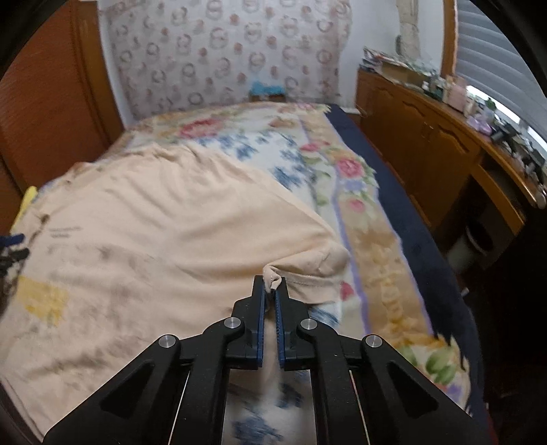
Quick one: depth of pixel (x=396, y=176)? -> The distance from the camera to pixel (x=396, y=176) is 1287 mm.
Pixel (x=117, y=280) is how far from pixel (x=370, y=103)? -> The real-world distance between pixel (x=370, y=103) and pixel (x=117, y=280) is approximately 2008 mm.
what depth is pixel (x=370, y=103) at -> The distance between the lens and pixel (x=370, y=103) is 1449 mm.
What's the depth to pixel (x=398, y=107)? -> The range from the camera to pixel (x=398, y=107) is 1072 mm.
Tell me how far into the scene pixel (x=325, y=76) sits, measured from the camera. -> The depth at pixel (x=325, y=76) is 1544 mm.
